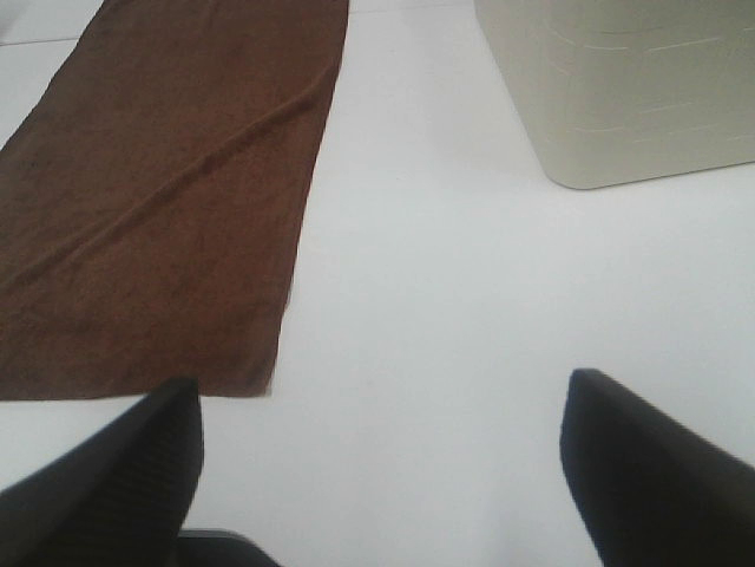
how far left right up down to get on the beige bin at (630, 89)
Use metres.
The move is 0.173 meters right and 0.039 meters up.

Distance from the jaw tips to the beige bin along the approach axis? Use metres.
Approx. 0.303 meters.

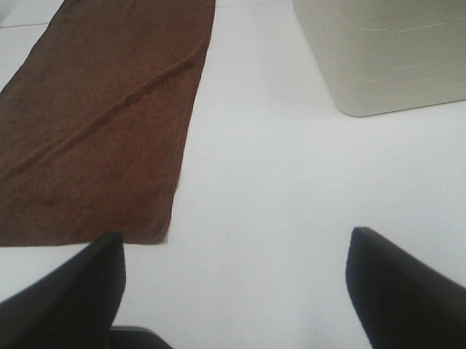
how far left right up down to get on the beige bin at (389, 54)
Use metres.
The move is 0.173 meters right and 0.039 meters up.

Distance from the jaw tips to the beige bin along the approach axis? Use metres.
Approx. 0.303 meters.

